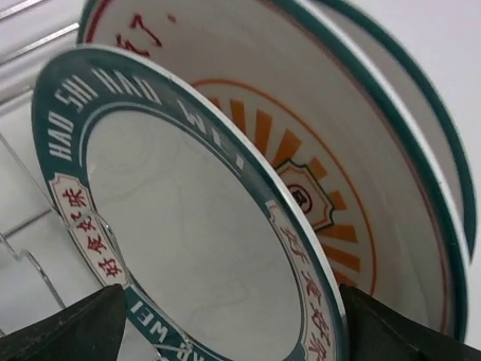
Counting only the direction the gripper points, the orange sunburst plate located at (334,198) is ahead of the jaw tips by 0.9 inches.
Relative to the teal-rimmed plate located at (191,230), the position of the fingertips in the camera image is lower.
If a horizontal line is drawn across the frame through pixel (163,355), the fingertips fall above it.
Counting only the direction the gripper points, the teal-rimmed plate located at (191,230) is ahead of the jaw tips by 1.4 inches.
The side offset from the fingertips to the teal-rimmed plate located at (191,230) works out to 0.7 inches to the left.
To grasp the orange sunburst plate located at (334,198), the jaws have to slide right.
